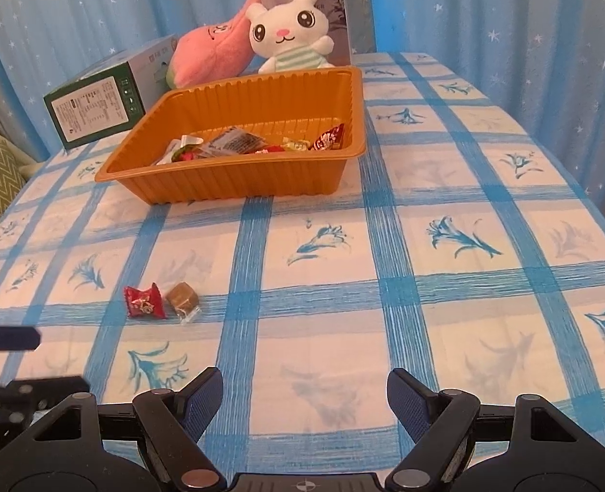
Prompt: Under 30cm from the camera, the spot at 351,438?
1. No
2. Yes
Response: 2

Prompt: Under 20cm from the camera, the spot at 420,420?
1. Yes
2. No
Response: 1

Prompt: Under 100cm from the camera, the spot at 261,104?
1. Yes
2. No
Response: 1

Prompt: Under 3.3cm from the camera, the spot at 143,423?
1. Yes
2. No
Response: 2

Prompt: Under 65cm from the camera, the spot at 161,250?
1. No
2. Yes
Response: 2

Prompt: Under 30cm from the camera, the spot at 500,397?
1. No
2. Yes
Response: 2

